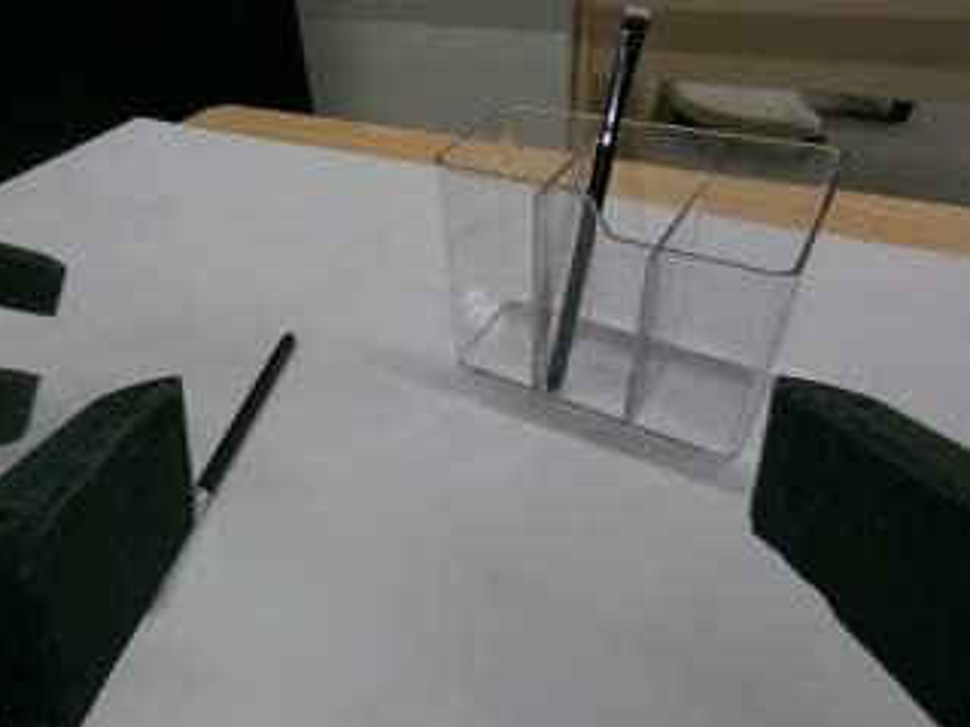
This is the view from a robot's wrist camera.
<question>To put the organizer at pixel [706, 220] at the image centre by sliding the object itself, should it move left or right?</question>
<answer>left</answer>
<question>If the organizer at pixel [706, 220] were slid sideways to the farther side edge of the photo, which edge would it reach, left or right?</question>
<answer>left</answer>
